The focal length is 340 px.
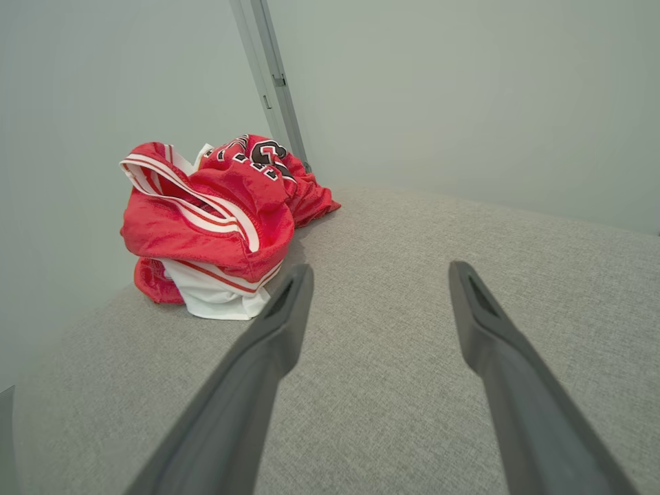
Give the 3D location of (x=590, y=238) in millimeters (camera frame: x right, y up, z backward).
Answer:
(247, 9, -294)

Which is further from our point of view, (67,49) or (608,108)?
(67,49)

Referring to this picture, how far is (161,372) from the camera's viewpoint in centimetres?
28.6

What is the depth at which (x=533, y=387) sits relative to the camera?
0.206 ft

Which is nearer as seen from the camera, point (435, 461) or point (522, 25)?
point (435, 461)

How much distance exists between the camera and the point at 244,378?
7.1cm

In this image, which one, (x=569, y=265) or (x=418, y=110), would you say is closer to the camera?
(x=569, y=265)

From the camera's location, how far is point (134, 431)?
24.9cm

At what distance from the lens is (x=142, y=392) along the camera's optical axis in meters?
0.276

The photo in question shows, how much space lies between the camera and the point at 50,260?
29.60 inches

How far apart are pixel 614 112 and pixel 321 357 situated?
1.876ft

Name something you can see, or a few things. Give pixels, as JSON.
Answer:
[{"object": "garment", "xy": [216, 213]}]

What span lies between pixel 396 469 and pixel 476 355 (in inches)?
5.05

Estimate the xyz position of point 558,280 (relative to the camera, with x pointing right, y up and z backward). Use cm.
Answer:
(18.2, -2.7, -25.1)

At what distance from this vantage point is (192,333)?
0.314 m

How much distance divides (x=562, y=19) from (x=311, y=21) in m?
0.582

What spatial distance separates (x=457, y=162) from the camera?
718 mm

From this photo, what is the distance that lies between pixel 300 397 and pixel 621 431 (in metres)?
0.181
